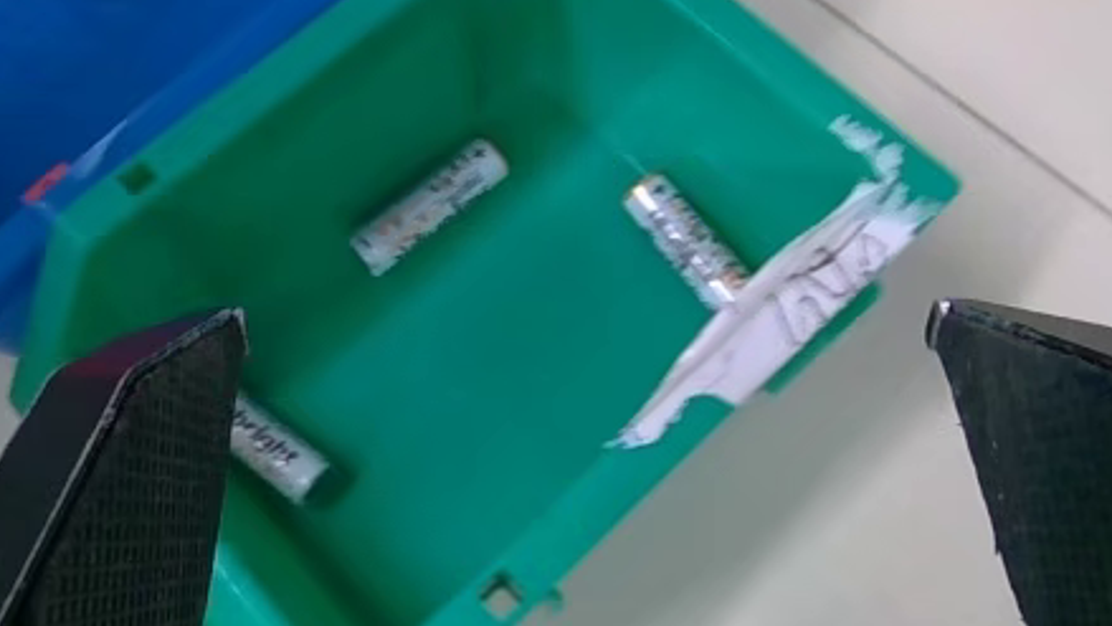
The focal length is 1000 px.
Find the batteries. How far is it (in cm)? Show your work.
Pixel: (429, 206)
Endpoints: (359, 260), (498, 150)
Size in pixels = sqrt((498 - 359)^2 + (260 - 150)^2) = 177 px
True size: about 4.8 cm
Distance from the camera = focal length * true size / size in pixels = 1000 * 4.8 / 177 = 27.1 cm
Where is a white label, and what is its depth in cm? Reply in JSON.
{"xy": [781, 315], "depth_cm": 18.7}
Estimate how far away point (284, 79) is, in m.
0.211
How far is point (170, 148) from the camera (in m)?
0.205
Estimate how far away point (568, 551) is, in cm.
17.5
